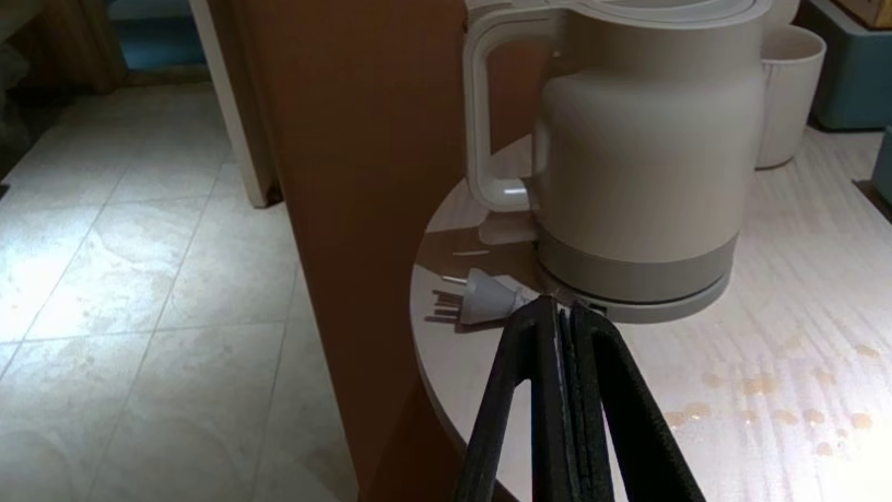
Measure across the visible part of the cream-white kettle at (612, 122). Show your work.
Physical size ≈ 17.8 cm
Endpoints: (466, 90), (755, 154)
Apparent size = √((755 − 466)² + (154 − 90)²) = 296 px
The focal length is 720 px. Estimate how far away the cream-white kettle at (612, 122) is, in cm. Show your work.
Distance from the camera = focal length × physical size / apparent size = 720 × 17.8 / 296 = 43.3 cm
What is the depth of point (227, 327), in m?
1.605
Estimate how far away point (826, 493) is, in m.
0.377
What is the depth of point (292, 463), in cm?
132.9
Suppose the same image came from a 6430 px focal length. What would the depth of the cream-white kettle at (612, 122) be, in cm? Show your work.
Distance from the camera = focal length × physical size / apparent size = 6430 × 17.8 / 296 = 386.7 cm
